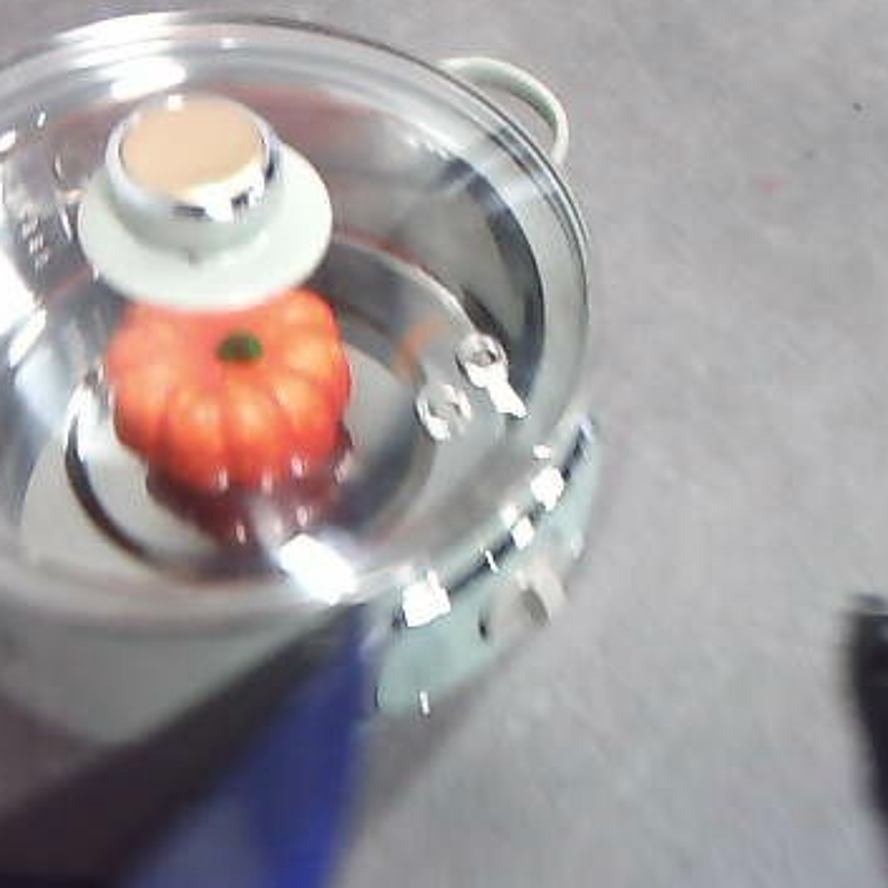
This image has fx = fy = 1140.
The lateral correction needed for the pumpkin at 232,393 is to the left.
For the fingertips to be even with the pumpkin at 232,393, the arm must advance 9.6 in.
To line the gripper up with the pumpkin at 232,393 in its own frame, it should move 4.9 in to the left and 2.3 in down.
